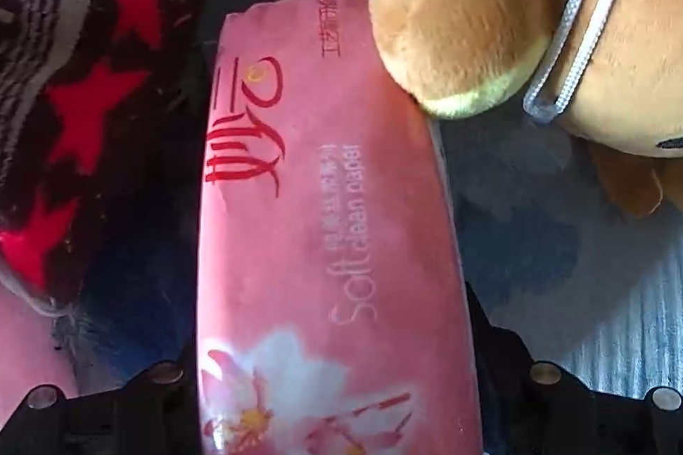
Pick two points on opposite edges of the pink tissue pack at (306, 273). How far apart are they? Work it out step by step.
Real size ~ 5.0 cm
Endpoints: (198, 283), (459, 260)
Size in the image = sqrt((459 - 198)**2 + (283 - 260)**2) = 262 px
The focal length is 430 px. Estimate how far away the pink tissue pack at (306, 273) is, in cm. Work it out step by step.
Depth = focal length * real size / size in the image = 430 * 5.0 / 262 = 8.2 cm
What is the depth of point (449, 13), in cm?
7.7
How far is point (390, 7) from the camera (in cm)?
8.4
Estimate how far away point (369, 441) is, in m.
0.063
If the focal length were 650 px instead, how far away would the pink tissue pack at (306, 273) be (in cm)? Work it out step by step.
Depth = focal length * real size / size in the image = 650 * 5.0 / 262 = 12.4 cm
